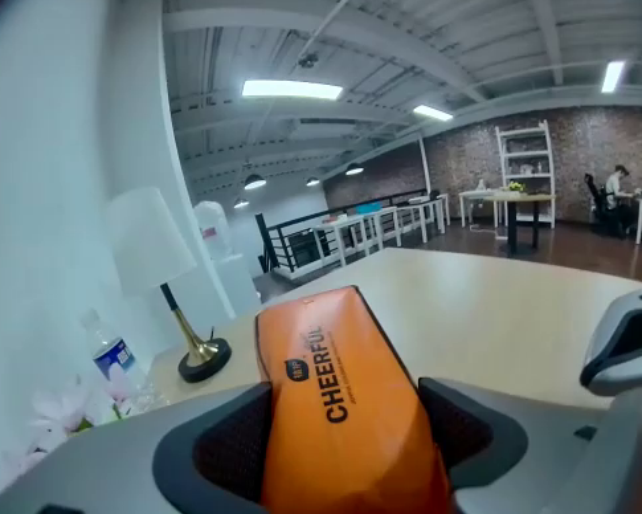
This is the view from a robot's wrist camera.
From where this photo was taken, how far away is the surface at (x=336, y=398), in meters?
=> 0.075 meters
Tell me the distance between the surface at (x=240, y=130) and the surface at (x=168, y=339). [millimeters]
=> 3782 millimeters
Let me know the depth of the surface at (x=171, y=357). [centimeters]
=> 45.7 centimeters
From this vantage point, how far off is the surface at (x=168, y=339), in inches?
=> 25.2 inches
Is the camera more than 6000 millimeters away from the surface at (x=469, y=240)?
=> no
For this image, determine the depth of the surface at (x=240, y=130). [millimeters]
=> 3272 millimeters
